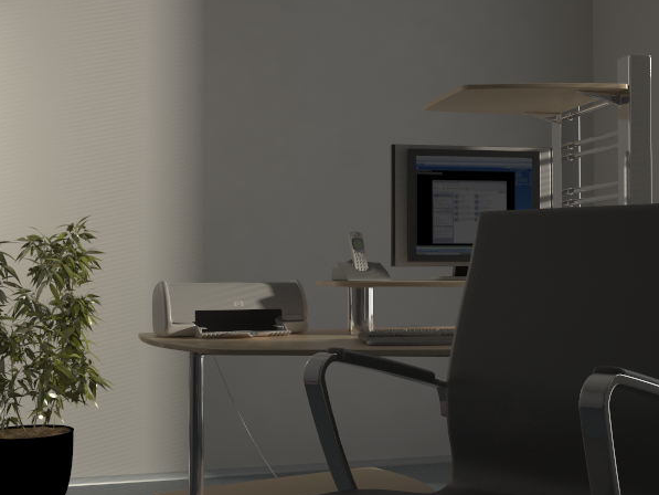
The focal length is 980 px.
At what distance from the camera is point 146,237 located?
4400mm

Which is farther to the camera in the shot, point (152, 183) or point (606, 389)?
point (152, 183)

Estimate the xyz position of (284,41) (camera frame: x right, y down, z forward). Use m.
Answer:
(-0.21, -0.95, 4.55)

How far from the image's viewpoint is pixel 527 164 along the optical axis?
3.04 meters

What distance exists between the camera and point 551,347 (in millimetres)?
1787

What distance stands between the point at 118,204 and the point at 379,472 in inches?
74.5

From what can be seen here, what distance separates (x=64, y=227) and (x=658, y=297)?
10.4 feet

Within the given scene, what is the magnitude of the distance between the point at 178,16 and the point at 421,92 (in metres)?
1.18

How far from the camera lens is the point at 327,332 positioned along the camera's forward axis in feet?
9.93

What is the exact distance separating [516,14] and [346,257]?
1.48m

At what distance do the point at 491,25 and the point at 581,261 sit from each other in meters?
3.17

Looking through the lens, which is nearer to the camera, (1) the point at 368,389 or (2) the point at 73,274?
(2) the point at 73,274

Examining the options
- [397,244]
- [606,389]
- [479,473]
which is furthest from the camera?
[397,244]

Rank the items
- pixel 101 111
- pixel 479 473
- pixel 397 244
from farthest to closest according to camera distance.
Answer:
pixel 101 111 → pixel 397 244 → pixel 479 473

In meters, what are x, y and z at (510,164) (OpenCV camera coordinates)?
(0.57, -0.26, 3.03)

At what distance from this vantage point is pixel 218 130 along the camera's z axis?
4.47 m

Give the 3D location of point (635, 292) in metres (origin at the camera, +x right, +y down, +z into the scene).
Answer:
(0.55, 0.08, 1.71)

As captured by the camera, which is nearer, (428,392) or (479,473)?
(479,473)

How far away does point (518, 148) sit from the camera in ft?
9.99

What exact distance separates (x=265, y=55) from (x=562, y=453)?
3.13m

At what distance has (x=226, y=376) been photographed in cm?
446

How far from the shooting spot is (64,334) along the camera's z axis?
385 cm

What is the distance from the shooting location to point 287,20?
4553 millimetres
